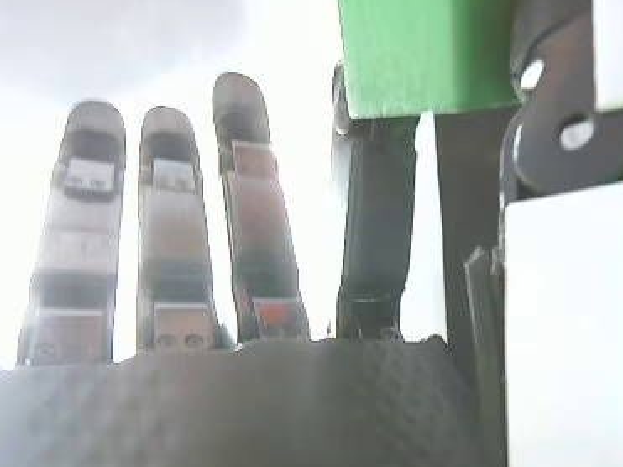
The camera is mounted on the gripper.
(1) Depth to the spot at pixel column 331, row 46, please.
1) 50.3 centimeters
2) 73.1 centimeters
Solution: 1)
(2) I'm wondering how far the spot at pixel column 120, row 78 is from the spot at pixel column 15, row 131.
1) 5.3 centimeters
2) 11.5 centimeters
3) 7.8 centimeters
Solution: 3)
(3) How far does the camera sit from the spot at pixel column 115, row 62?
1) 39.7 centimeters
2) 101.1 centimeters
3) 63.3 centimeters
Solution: 1)
